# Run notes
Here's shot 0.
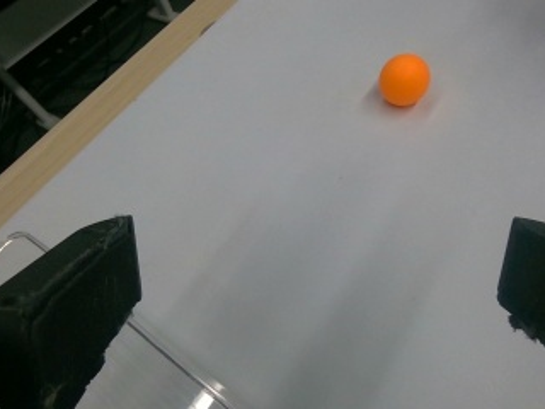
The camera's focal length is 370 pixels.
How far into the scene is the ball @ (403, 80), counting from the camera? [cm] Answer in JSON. {"estimate_cm": 28.8}
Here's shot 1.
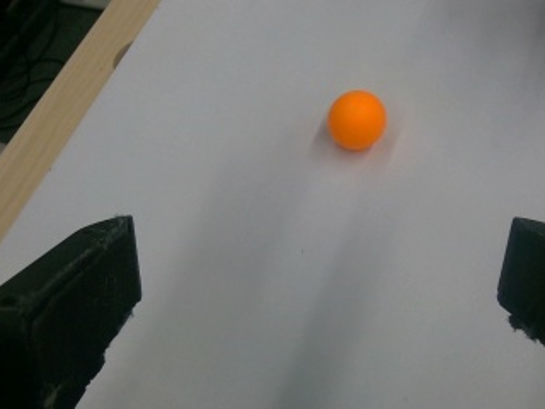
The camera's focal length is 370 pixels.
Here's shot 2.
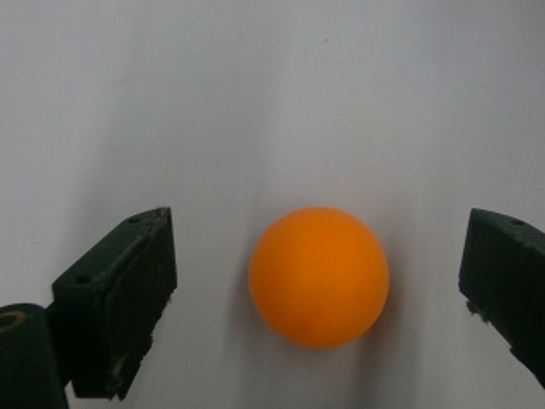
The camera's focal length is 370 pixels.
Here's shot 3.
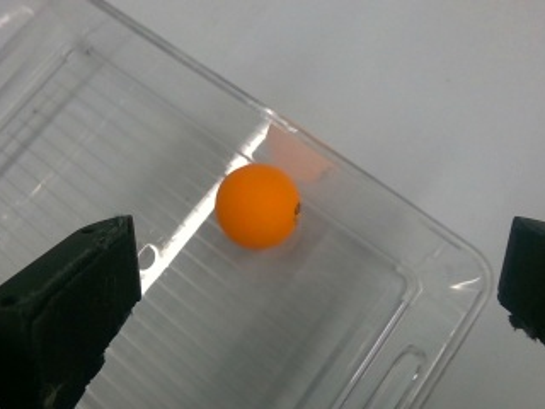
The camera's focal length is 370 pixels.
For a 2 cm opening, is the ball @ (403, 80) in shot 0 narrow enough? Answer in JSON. {"estimate": false}
